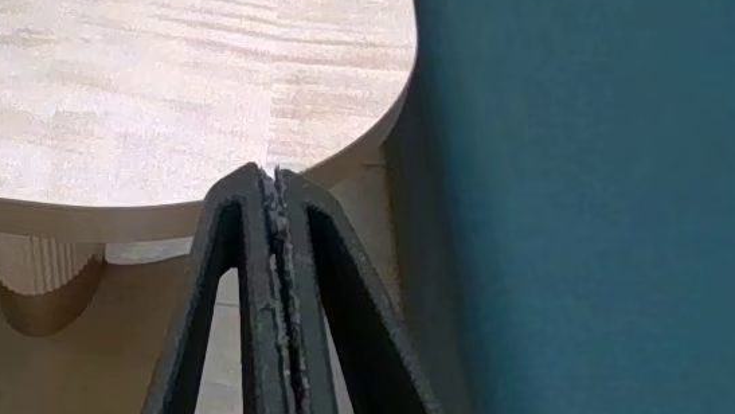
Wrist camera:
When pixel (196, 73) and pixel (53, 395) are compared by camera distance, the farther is pixel (53, 395).
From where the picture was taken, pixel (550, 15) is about 1.106 metres away.
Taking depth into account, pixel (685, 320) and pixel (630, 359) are 0.073 metres apart.
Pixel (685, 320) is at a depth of 0.780 metres.
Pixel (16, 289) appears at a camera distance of 1.041 metres.
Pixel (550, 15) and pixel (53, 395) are 0.771 metres apart.
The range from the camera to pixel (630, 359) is 0.739 metres.
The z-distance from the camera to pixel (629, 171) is 0.915 metres.
